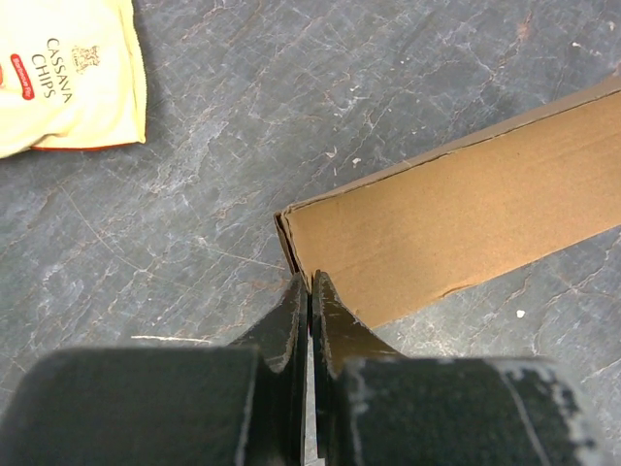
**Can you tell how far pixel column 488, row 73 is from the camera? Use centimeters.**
38.4

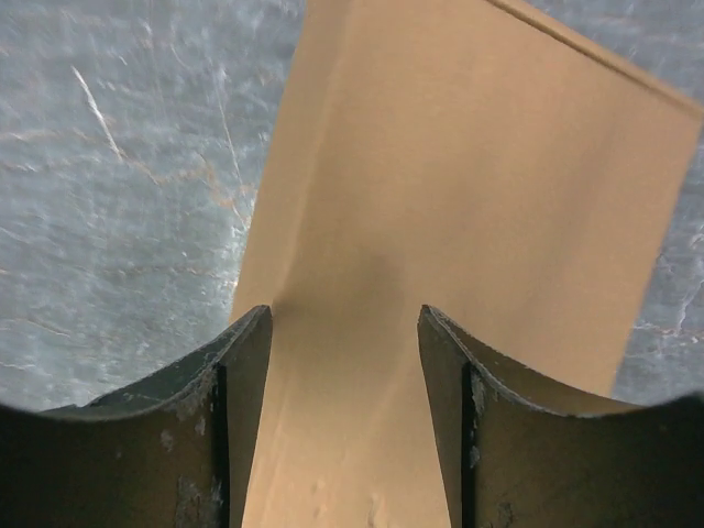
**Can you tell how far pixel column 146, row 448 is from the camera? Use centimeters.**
6.0

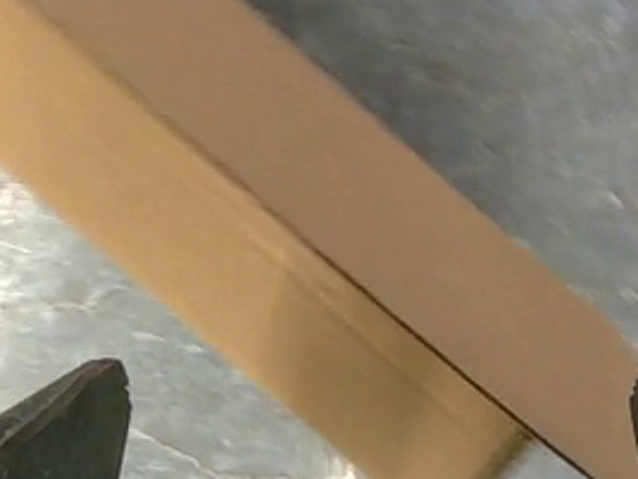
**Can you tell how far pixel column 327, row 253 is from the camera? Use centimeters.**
19.2

